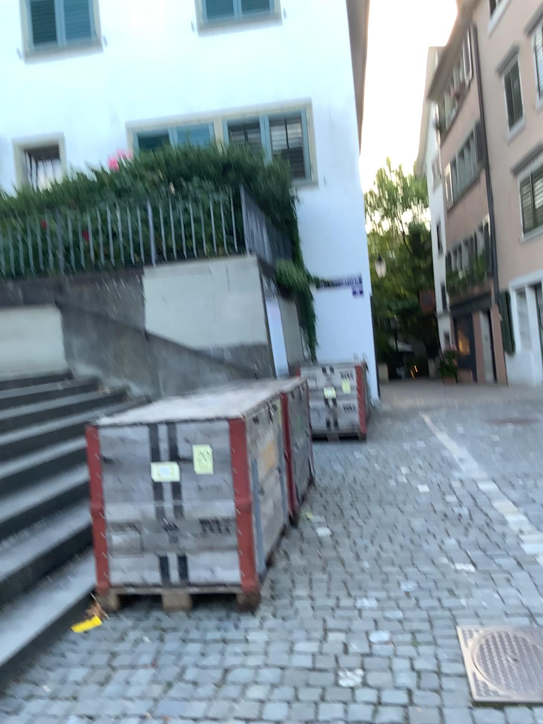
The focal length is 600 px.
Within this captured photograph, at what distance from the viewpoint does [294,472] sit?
4.28 m

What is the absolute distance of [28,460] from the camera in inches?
169

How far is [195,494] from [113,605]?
69cm

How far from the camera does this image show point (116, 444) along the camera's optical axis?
2963 millimetres

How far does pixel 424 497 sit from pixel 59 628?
103 inches

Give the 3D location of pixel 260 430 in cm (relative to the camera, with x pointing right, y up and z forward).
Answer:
(-6, -44, 349)

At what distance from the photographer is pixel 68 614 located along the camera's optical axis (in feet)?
9.34

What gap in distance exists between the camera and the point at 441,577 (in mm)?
3012

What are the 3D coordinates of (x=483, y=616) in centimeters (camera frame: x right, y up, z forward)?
(92, -114, 260)

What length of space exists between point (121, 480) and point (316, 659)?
124 centimetres

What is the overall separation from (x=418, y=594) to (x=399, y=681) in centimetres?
69

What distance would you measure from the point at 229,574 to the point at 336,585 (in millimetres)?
556

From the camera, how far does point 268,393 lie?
12.3 ft

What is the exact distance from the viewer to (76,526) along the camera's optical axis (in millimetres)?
3609

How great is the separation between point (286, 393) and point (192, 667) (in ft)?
6.69

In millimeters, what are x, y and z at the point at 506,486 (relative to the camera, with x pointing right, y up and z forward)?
(1750, -982, 4453)

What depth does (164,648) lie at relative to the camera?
253cm

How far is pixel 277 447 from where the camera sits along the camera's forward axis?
12.5ft
